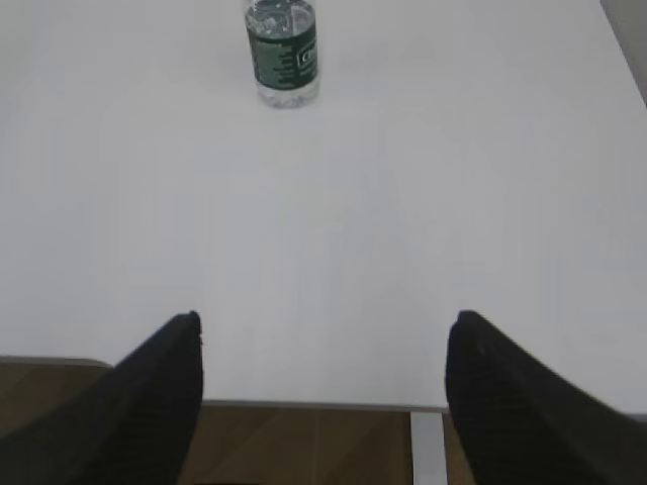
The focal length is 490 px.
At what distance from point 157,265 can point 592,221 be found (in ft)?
1.142

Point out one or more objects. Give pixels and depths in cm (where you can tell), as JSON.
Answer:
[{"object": "light strip", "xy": [427, 449]}, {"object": "bottle", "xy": [283, 52], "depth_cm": 41.2}]

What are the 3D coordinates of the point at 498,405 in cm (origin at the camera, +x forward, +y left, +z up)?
(9.0, -3.1, -3.3)

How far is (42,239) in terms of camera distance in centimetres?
40.2

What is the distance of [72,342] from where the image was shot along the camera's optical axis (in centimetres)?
35.3

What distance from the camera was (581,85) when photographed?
48.9 centimetres

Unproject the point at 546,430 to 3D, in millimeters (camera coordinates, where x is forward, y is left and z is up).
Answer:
(75, -33, -31)

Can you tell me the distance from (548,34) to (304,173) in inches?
12.37

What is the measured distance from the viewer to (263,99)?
47.7cm

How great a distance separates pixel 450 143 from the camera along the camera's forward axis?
0.453 meters

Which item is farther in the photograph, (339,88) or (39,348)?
(339,88)

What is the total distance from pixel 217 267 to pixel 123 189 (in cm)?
11.9

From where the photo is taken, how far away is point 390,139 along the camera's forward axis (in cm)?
45.9

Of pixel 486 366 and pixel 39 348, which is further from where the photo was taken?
pixel 39 348

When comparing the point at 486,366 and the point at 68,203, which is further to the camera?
the point at 68,203

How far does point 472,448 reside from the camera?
100 millimetres

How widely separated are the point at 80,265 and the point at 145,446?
0.345 metres

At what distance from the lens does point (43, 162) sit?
449 millimetres
